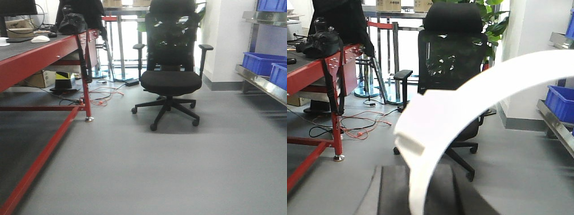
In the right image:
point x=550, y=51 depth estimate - 9.4 centimetres
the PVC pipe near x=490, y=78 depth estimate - 9.1 centimetres
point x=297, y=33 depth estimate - 217.2 centimetres
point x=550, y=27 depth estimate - 243.8 centimetres
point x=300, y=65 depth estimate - 149.3 centimetres
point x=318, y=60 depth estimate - 160.8 centimetres
